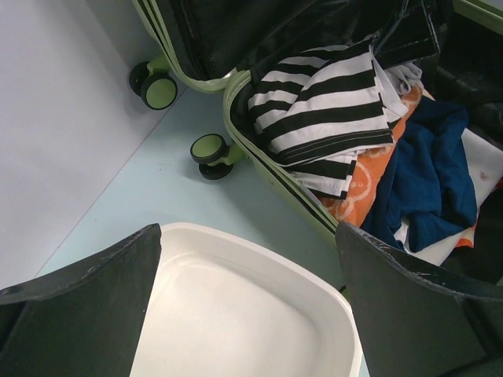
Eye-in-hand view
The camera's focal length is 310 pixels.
> The striped garment near (327, 106) never gets reached by a sideways scan starting at the image centre if the scan goes which way, right or left?
[a] left [b] right
a
> Would lifting the wheel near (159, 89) straight up in the picture leave it on the left side of the image?
[a] no [b] yes
b
> Which way must the camera pan, right or left, for the striped garment near (327, 106) to leave the frame without ever passing the middle?
[a] left [b] right
a
> Is it true that the wheel is anywhere but the right half of the image?
[a] yes [b] no
a
